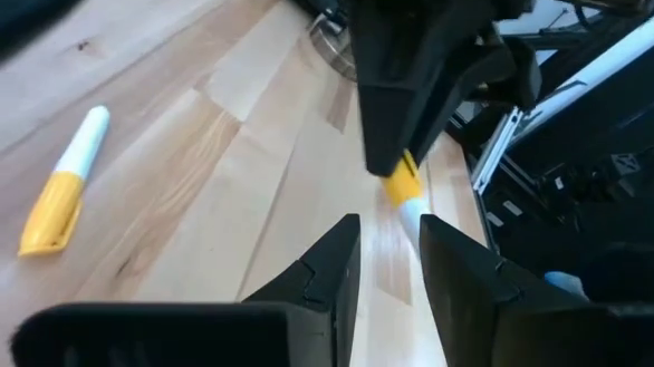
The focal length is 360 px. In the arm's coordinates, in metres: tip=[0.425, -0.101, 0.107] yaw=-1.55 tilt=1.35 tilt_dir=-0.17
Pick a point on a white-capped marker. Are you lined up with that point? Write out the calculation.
White-capped marker: at (50, 223)
Going straight down, the gripper lands: below the picture
Offset right in the picture ≈ -0.091 m
Offset up in the picture ≈ 0.025 m
Picture right, in the arm's axes = (cos(yaw), sin(yaw)) = (cos(-1.55), sin(-1.55)) = (0.021, -1.000)
Picture up, in the arm's axes = (-sin(yaw), cos(yaw)) = (1.000, 0.021)
Move = offset right · picture right + offset up · picture up = -0.091 · (0.021, -1.000) + 0.025 · (1.000, 0.021) = (0.023, 0.092) m
Target = tip + move = (0.425, -0.101) + (0.023, 0.092) = (0.448, -0.009) m
Length of the move = √(0.023² + 0.092²) = 0.095 m
Lined up (within 0.02 m)? 0.095 ≥ 0.02, so no
